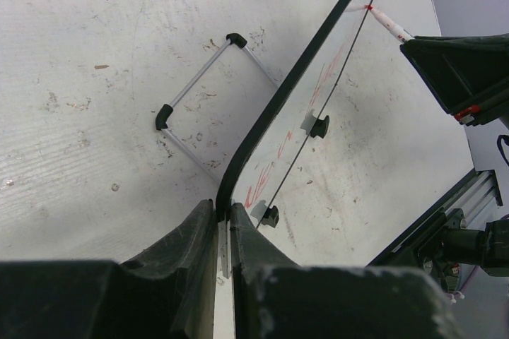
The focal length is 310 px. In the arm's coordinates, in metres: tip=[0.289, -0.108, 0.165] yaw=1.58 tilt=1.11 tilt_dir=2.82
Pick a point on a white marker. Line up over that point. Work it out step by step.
White marker: pixel (400, 33)
Going straight down, the gripper lands at: (135, 209)
Error right in the picture ≈ 0.217 m
Error up in the picture ≈ 0.176 m
Picture right, in the arm's axes = (cos(yaw), sin(yaw)) = (cos(1.58), sin(1.58)) = (-0.009, 1.000)
Picture up, in the arm's axes = (-sin(yaw), cos(yaw)) = (-1.000, -0.009)
Move = error right · picture right + error up · picture up = 0.217 · (-0.009, 1.000) + 0.176 · (-1.000, -0.009) = (-0.178, 0.215) m
New position = tip + move = (0.289, -0.108) + (-0.178, 0.215) = (0.111, 0.107) m
Length of the move = √((-0.178)² + 0.215²) = 0.279 m
Lined up before moving (within 0.02 m)? 0.279 ≥ 0.02, so no
